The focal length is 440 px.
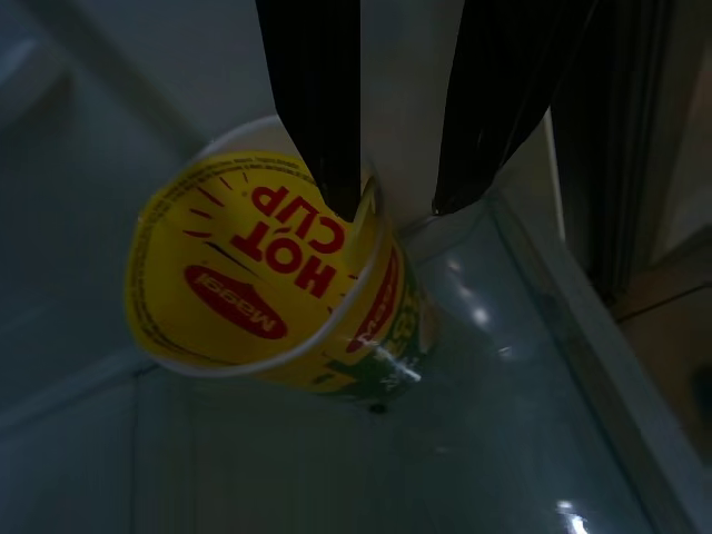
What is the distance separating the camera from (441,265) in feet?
0.72

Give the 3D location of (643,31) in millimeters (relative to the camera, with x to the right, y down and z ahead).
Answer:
(139, -118, 213)

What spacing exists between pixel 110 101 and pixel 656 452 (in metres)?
0.23

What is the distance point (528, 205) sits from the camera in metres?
0.21

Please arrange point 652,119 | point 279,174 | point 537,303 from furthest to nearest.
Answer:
1. point 652,119
2. point 537,303
3. point 279,174

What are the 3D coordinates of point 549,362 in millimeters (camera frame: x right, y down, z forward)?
(79, 36, 183)

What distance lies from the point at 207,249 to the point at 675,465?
17.3 cm

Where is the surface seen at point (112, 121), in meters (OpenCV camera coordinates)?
(-0.091, -0.057, 0.163)

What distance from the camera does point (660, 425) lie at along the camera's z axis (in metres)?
0.15

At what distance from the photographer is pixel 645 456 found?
0.510 ft

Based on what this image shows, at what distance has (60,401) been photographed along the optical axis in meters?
0.29

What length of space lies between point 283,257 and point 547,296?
0.386 feet

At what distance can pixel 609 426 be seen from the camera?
0.17 meters

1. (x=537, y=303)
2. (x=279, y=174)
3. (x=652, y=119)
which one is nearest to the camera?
(x=279, y=174)

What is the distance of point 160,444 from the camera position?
0.838ft

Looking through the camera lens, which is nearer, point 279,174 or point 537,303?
point 279,174

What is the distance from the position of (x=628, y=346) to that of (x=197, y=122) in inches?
7.41

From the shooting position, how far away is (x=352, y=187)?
91mm

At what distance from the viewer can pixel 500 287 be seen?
20.3 cm

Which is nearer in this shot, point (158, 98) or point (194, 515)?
point (158, 98)

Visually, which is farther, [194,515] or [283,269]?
[194,515]

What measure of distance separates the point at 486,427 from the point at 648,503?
0.193 feet

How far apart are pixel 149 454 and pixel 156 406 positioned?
0.03 metres
